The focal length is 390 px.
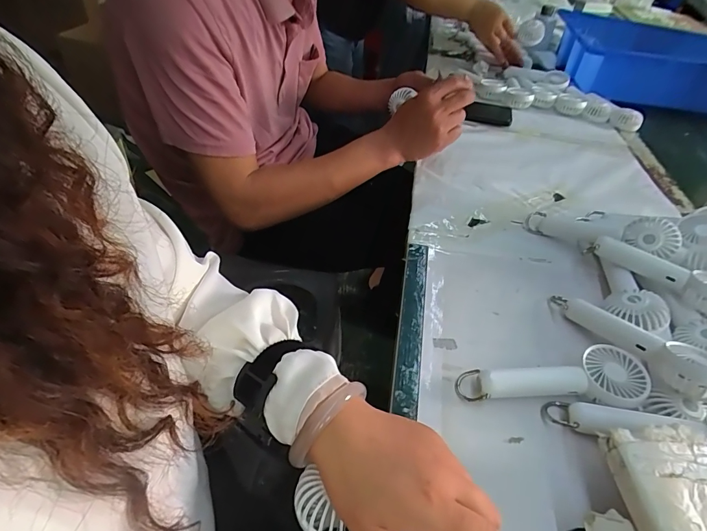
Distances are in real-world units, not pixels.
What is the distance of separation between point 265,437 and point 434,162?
49.7cm

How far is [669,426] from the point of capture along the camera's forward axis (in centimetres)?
29.6

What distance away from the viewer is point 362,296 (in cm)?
137.3

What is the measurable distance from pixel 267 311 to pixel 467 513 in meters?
0.204

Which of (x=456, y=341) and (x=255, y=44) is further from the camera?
(x=255, y=44)

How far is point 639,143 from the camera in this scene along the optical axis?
77.5 cm

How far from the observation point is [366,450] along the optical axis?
0.793 feet

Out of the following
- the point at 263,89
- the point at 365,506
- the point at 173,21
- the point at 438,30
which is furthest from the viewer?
the point at 438,30

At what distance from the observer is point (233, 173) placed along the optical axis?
0.540 meters

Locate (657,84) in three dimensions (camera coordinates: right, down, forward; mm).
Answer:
(727, -434, 945)

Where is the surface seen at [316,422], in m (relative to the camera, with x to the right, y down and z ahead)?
(-0.024, 0.102, 0.257)

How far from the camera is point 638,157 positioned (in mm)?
740

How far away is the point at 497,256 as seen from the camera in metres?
0.500

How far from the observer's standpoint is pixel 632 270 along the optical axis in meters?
0.454

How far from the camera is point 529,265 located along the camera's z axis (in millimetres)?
492

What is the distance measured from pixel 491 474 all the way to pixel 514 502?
2.3 cm

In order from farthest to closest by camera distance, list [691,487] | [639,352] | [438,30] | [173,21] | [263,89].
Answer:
[438,30]
[263,89]
[173,21]
[639,352]
[691,487]

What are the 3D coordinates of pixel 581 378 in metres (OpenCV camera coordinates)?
(0.202, 0.100, 0.350)

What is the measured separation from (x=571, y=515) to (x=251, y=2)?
2.160 feet

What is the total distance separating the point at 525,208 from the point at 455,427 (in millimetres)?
358

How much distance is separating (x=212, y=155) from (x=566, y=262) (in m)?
0.481

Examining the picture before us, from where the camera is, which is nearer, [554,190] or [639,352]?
[639,352]

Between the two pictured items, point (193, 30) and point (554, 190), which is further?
point (554, 190)
